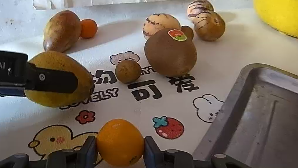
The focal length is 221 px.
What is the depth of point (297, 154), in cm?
14.8
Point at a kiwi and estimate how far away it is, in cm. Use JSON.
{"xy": [170, 54], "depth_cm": 22.6}
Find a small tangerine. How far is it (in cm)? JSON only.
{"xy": [88, 28], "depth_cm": 32.9}
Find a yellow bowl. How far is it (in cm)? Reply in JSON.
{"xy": [291, 12], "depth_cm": 28.5}
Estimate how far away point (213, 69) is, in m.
0.26
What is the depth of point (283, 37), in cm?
32.6
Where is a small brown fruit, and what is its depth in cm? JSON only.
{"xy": [128, 71], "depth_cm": 23.5}
